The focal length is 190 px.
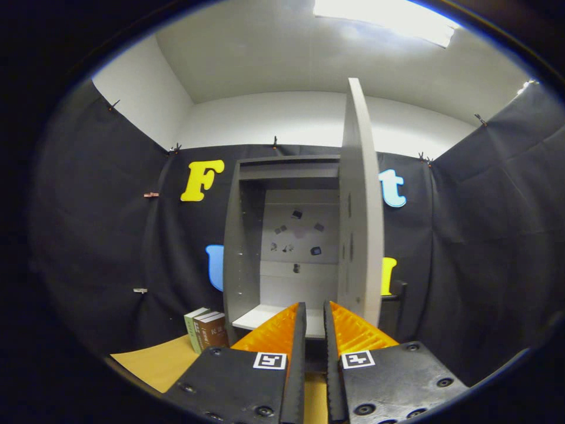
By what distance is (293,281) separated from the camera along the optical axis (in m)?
0.579

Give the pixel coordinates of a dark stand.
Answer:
[398, 294]

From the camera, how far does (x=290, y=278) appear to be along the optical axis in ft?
1.918

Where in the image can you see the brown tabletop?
(153, 362)

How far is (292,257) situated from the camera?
601 mm

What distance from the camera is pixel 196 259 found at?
0.813 meters

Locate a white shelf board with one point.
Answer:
(262, 317)

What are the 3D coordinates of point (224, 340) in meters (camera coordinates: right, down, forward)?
(-0.253, 0.553, 0.559)

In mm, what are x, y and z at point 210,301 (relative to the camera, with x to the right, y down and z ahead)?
(-350, 456, 757)

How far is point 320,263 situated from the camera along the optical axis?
0.578 meters

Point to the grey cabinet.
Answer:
(286, 235)

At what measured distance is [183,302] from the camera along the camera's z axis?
0.776 m

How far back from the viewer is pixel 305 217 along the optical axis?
2.046 feet

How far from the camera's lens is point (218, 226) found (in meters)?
0.831
